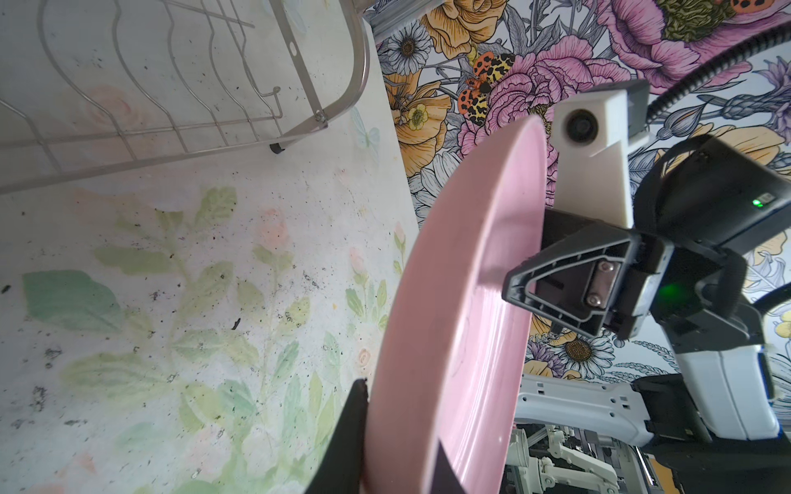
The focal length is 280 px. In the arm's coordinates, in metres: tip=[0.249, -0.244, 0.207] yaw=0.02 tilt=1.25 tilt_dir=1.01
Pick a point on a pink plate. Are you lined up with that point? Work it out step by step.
Pink plate: at (462, 299)
Where the gripper would land if lowered straight down: (128, 393)
Offset right in the picture: about -0.031 m (measured parallel to the ground, though from here the point appears right of the landing spot)
Offset up in the picture: about 0.021 m
Picture right, in the arm's axes = (cos(yaw), sin(yaw)) = (cos(0.02), sin(0.02)) = (1.000, 0.020)
Picture up, in the arm's axes = (-sin(yaw), cos(yaw)) = (-0.020, 1.000)
Move = offset right * picture right + offset up * picture up = -0.031 * (1.000, 0.020) + 0.021 * (-0.020, 1.000) = (-0.031, 0.020) m
Target = tip + move = (0.249, -0.244) + (-0.031, 0.020) = (0.218, -0.224) m
Distance to move = sqrt((-0.031)^2 + 0.020^2) = 0.037 m
Lined up (within 0.02 m)? 0.037 >= 0.02, so no
